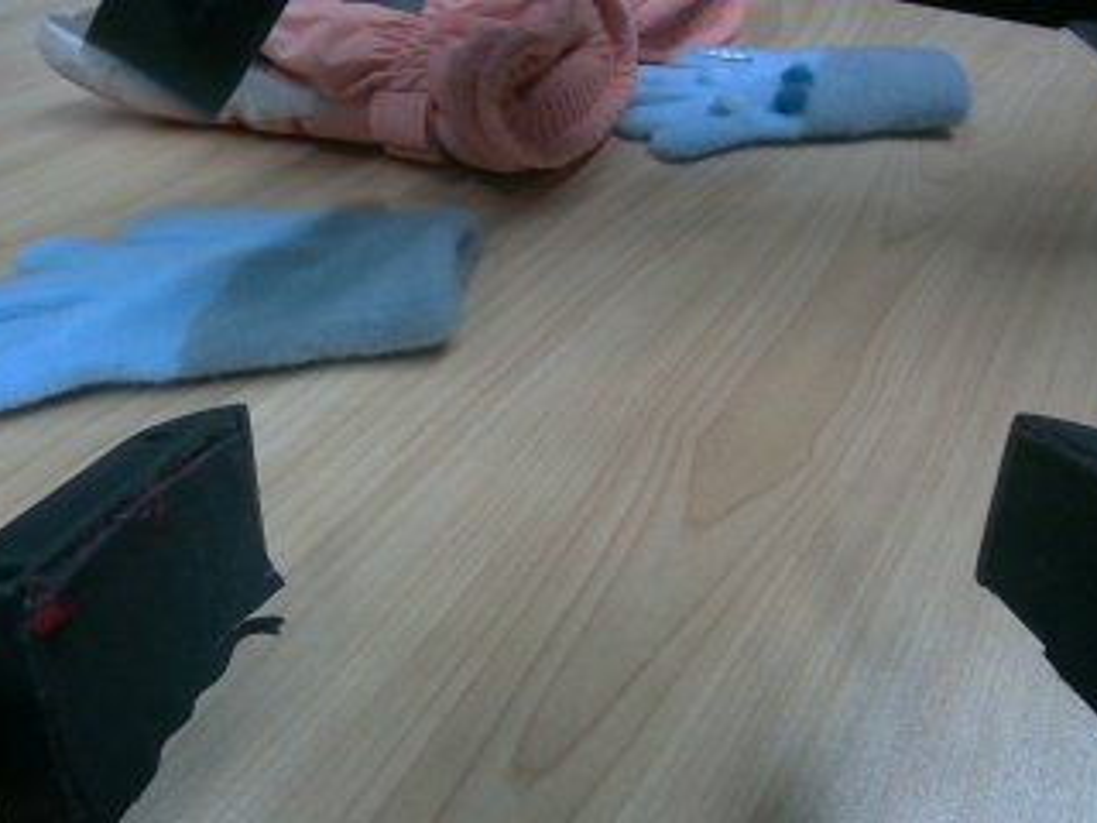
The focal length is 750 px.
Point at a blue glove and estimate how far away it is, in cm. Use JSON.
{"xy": [731, 97], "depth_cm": 27.2}
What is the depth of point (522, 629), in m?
0.133
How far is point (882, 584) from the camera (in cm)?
14.0
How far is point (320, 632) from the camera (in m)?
0.132
